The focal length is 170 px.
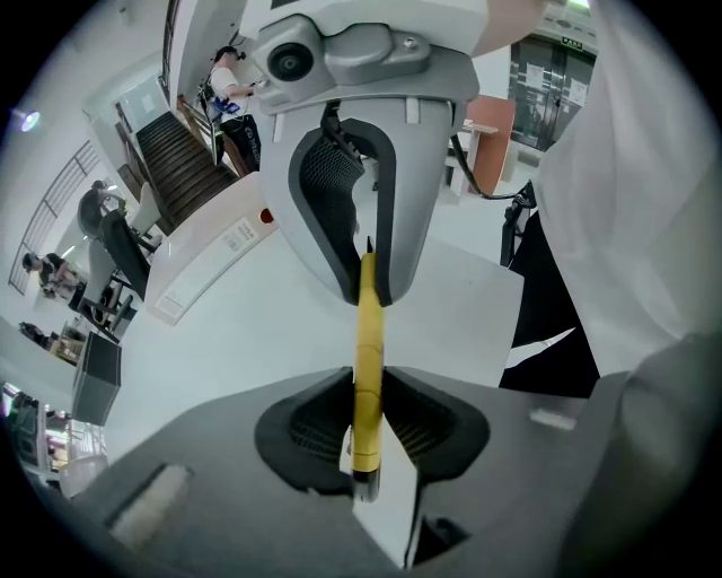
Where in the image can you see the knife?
(369, 362)

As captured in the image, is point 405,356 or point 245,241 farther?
point 245,241

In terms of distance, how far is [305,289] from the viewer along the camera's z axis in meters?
0.19

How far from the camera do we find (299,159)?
3.53 inches

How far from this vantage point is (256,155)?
1.31m

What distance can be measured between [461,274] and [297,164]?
17.5cm

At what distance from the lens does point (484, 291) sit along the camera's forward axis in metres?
0.15

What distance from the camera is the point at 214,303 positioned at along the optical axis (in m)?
0.19

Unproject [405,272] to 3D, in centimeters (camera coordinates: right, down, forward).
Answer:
(2.5, -0.6, 9.9)

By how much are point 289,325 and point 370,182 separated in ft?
6.50

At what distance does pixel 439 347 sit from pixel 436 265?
0.281 feet

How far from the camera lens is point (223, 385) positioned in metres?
0.13

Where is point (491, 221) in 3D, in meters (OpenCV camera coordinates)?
(1.302, -0.626, 1.430)

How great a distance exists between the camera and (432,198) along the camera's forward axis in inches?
3.42

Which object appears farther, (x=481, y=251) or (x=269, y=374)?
(x=481, y=251)

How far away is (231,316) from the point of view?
17.9 centimetres

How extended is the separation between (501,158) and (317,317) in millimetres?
1936

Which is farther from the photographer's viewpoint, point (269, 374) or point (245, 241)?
point (245, 241)
